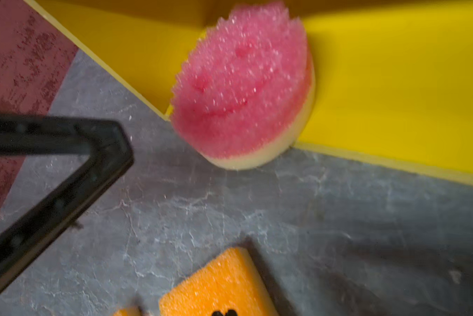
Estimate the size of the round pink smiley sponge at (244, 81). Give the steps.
Actual size ~ 10.0 cm
Opposite edges: (199, 41), (300, 132)
Size in the image = sqrt((300 - 199)**2 + (132 - 41)**2) = 136 px
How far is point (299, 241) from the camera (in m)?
0.153
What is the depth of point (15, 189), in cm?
38.3
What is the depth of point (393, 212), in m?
0.133
